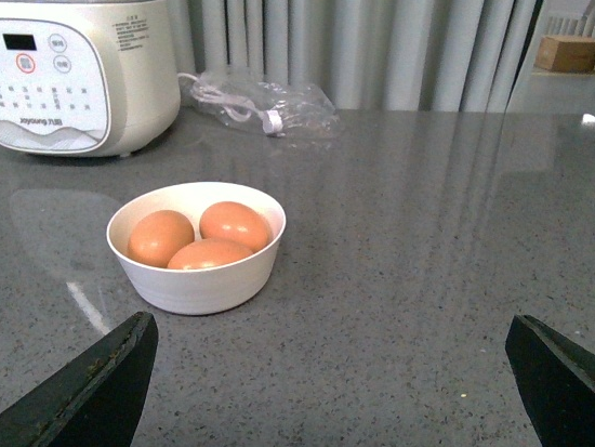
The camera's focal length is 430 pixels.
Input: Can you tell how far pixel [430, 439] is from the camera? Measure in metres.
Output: Maybe 0.207 metres.
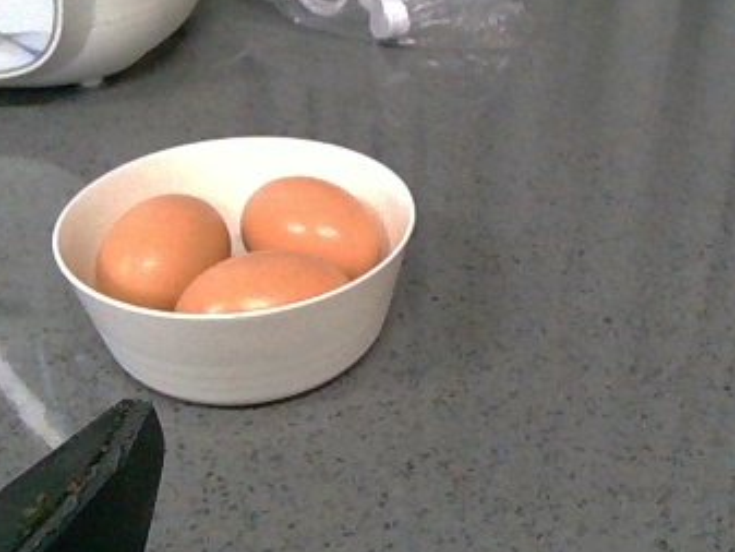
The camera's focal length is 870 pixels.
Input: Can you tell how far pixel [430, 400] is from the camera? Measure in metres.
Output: Maybe 0.285 metres.
